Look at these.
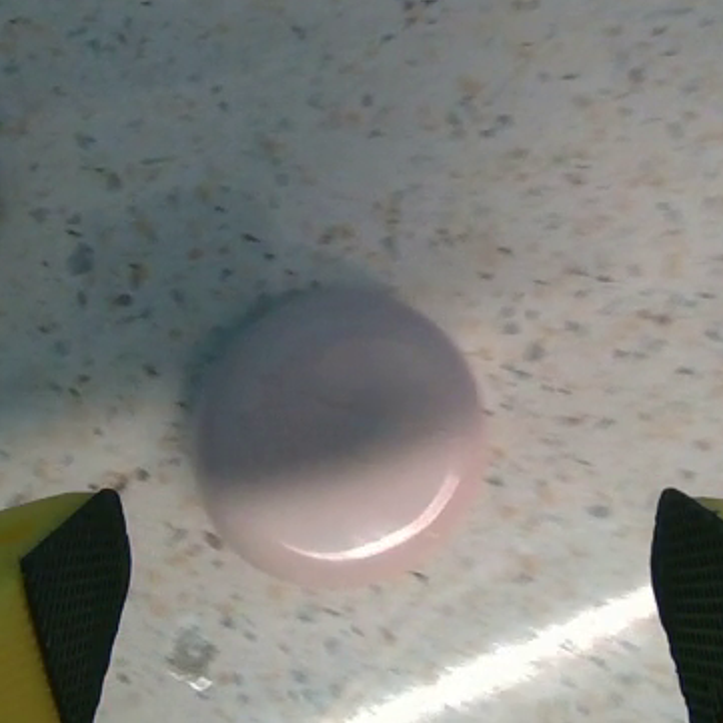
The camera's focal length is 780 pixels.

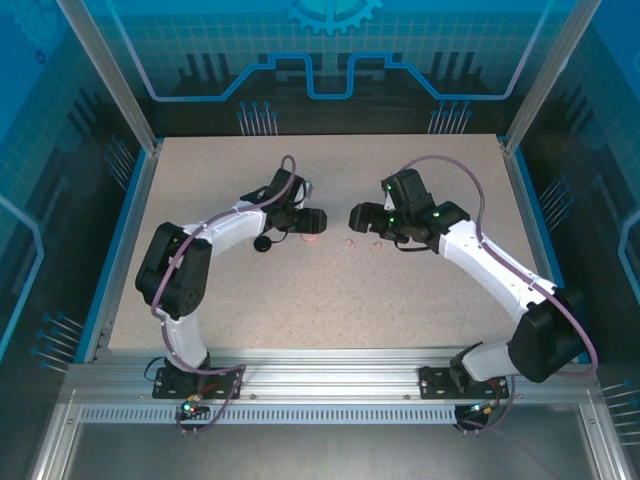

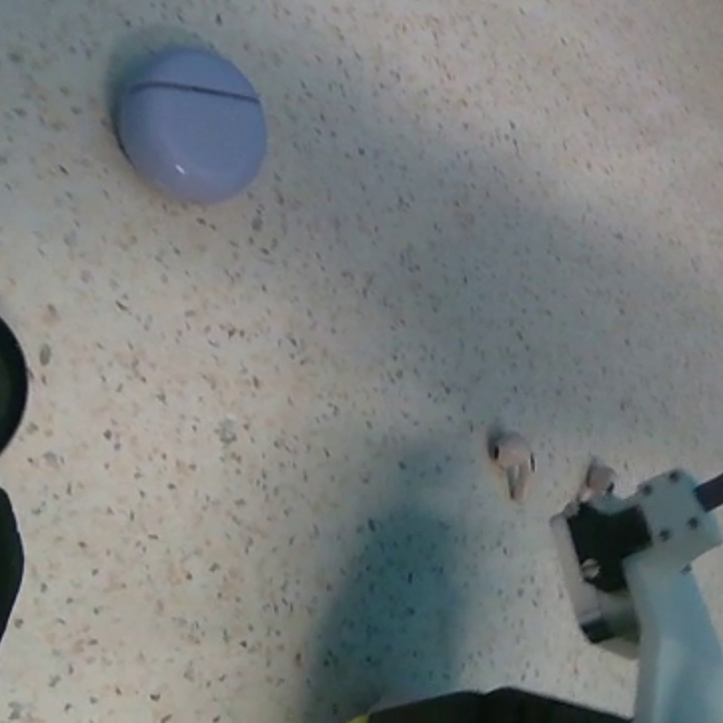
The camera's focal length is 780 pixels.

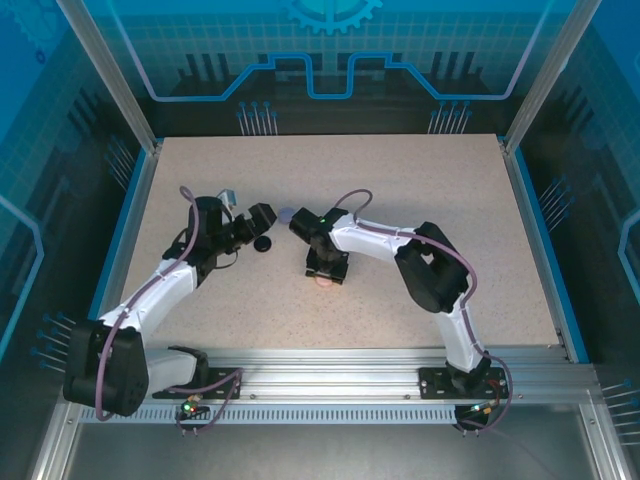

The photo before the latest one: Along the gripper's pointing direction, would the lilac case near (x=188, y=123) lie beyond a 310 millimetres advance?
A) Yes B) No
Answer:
B) No
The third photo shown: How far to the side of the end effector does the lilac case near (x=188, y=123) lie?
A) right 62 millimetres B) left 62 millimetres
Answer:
B) left 62 millimetres
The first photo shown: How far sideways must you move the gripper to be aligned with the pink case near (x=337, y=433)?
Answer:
left 9 millimetres
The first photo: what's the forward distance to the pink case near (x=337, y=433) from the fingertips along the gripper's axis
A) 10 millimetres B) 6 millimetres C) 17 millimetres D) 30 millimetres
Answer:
D) 30 millimetres
